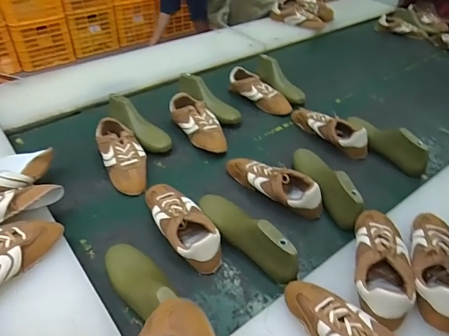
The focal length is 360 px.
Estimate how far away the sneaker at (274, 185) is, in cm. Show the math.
Edge pixels: (227, 162), (322, 210)
True size across the line of sight ~ 25.8 cm
Size in the image = sqrt((322 - 227)**2 + (210 - 162)**2) = 106 px
Depth = focal length * true size / size in the image = 360 * 25.8 / 106 = 87.6 cm
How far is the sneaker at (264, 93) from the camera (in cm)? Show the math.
Edge pixels: (230, 73), (291, 112)
True size across the line of sight ~ 24.3 cm
Size in the image = sqrt((291 - 230)**2 + (112 - 73)**2) = 72 px
Depth = focal length * true size / size in the image = 360 * 24.3 / 72 = 121.5 cm
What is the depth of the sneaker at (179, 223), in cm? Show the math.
Edge pixels: (149, 187), (220, 266)
True size across the line of sight ~ 22.6 cm
Size in the image = sqrt((220 - 149)**2 + (266 - 187)**2) = 106 px
Depth = focal length * true size / size in the image = 360 * 22.6 / 106 = 76.8 cm
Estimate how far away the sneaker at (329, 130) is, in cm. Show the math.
Edge pixels: (291, 114), (367, 147)
True size across the line of sight ~ 24.5 cm
Size in the image = sqrt((367 - 291)**2 + (147 - 114)**2) = 83 px
Depth = focal length * true size / size in the image = 360 * 24.5 / 83 = 106.3 cm
